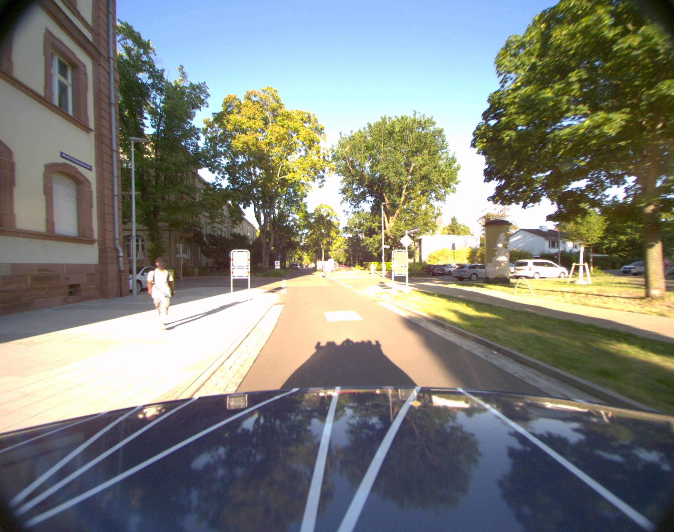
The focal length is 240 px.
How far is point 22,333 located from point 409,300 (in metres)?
11.8

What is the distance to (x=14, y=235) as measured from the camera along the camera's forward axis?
21.9ft

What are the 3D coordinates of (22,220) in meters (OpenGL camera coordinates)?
(-9.35, 1.43, -7.01)

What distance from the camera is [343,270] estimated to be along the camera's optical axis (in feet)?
110

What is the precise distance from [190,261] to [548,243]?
60.6m

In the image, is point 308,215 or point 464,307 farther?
point 308,215

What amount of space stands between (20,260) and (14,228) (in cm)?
93

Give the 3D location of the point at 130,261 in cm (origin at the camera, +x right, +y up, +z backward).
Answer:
(-926, 32, -1056)

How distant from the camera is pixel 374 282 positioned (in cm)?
2145

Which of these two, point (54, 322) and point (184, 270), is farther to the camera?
point (184, 270)

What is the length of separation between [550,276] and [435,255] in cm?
1485

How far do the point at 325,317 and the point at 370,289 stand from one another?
29.1 ft

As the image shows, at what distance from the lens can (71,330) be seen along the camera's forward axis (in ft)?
19.2

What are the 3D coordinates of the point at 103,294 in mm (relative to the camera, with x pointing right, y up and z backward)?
(-9588, -1068, -9665)

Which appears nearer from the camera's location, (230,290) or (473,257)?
(230,290)

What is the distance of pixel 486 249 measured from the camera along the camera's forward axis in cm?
1626

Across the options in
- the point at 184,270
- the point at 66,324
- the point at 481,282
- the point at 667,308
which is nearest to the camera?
the point at 66,324

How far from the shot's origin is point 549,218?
1005cm

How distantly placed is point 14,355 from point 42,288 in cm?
486

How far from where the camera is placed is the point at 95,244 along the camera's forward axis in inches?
369

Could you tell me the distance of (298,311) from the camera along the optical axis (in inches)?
344

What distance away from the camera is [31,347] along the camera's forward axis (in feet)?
15.4

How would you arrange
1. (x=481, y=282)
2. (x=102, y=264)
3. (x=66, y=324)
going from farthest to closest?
(x=481, y=282) → (x=102, y=264) → (x=66, y=324)
